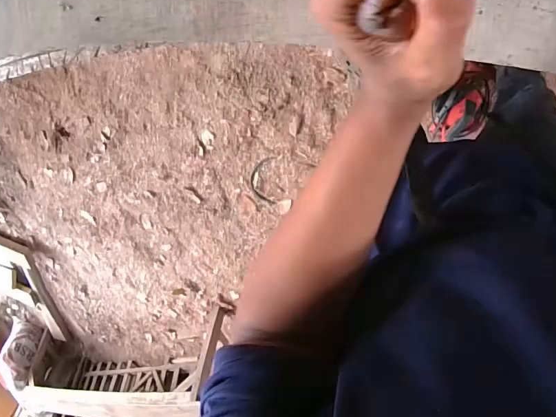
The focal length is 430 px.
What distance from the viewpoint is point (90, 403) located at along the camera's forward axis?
1.714m

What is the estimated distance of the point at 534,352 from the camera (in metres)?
0.194

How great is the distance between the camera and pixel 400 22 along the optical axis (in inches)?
6.61

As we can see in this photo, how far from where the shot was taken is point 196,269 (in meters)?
1.862

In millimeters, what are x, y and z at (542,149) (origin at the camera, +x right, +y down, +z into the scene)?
(304, -69, 421)

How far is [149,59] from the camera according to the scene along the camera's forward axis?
1341 mm

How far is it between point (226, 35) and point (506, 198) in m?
0.307

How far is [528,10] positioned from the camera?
0.284 metres

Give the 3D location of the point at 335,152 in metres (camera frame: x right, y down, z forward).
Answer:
(0.038, -0.036, 0.274)

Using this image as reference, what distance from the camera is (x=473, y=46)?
0.319m

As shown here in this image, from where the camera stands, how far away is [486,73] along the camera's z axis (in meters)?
1.062

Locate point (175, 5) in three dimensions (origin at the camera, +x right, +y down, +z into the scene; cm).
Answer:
(-11.4, -19.0, 37.6)

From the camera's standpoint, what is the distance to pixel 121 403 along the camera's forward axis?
170.1 cm
